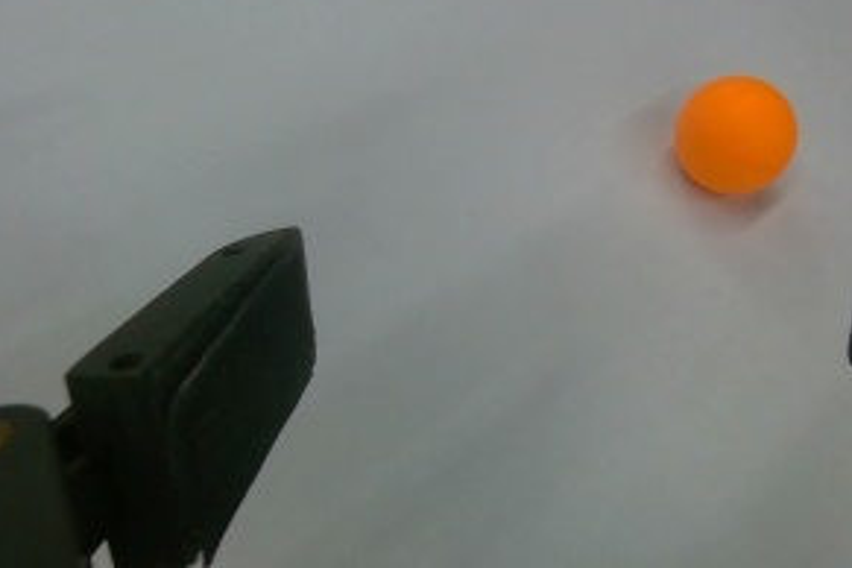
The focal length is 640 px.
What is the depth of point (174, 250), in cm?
18.3
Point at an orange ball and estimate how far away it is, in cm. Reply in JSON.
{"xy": [736, 142], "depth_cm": 20.1}
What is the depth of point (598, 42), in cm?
26.2
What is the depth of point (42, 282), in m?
0.172
